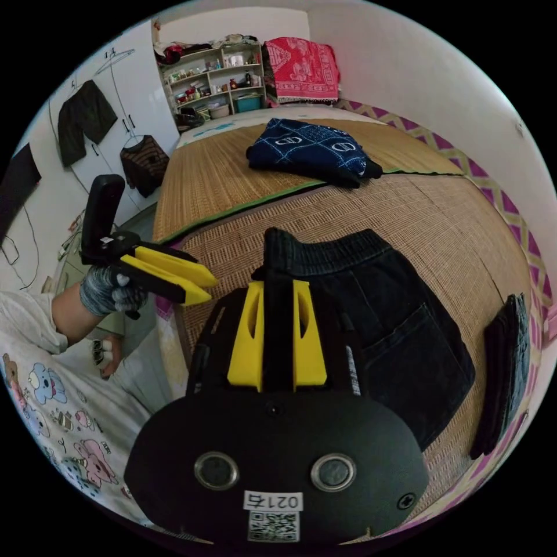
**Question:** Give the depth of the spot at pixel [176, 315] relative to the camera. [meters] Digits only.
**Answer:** 0.264

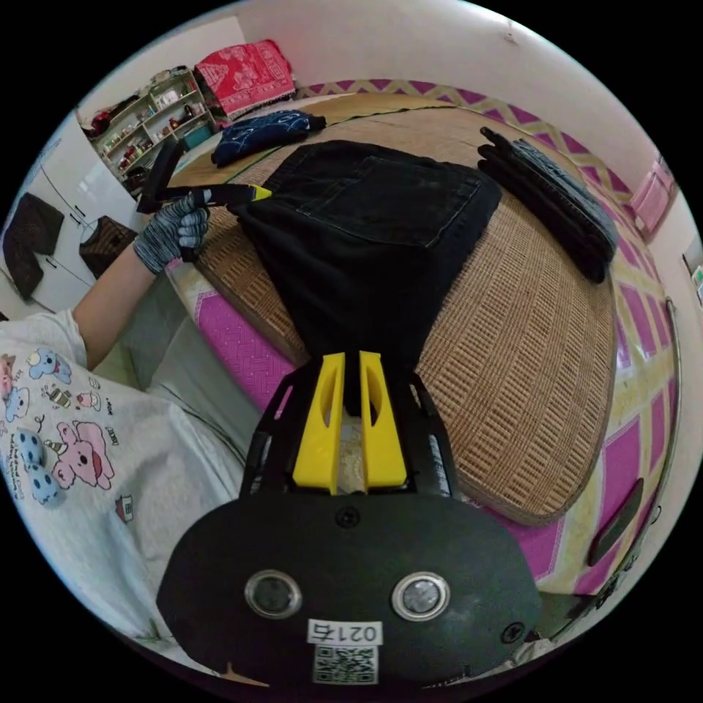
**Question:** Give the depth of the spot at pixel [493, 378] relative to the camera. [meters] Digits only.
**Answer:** 0.184

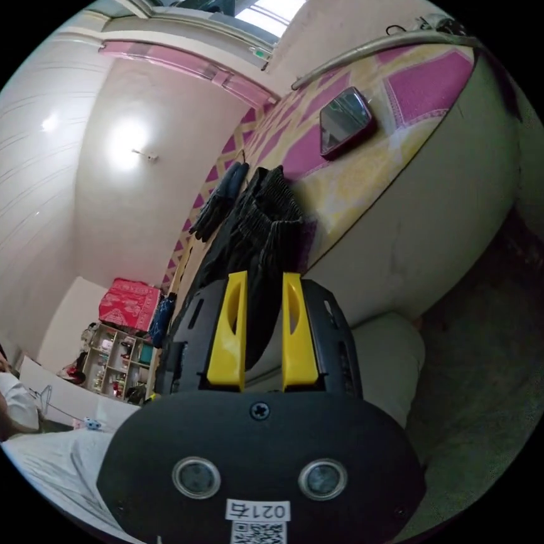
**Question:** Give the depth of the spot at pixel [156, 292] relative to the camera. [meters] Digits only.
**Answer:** 3.142

